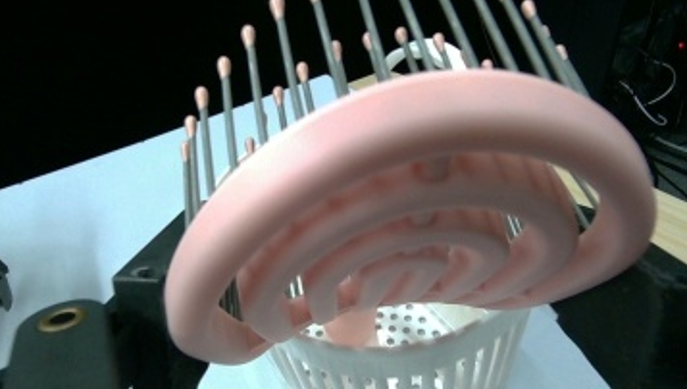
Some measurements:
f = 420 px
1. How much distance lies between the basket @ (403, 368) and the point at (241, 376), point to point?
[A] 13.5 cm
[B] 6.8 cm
A
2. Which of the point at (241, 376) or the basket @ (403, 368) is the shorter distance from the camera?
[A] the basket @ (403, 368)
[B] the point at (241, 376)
A
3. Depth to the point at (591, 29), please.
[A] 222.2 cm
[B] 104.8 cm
B
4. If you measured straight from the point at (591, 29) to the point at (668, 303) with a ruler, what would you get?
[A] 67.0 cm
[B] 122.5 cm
B
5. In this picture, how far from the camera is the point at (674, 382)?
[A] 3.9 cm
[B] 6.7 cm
B
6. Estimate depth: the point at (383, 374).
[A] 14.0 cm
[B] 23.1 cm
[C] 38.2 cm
A
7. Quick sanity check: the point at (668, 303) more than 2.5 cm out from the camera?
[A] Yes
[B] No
A
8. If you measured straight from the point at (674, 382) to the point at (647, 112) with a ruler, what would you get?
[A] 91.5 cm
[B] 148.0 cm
B
